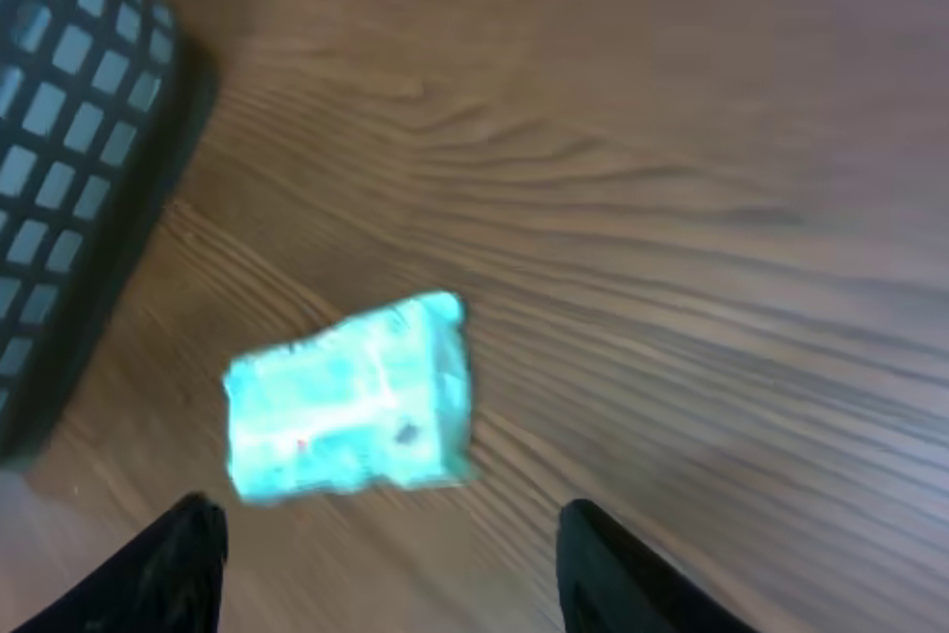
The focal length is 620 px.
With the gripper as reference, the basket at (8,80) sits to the left.
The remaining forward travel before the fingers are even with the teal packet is 0.152 m.
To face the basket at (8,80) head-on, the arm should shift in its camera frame up.
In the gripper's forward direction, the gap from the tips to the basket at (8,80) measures 0.242 m.
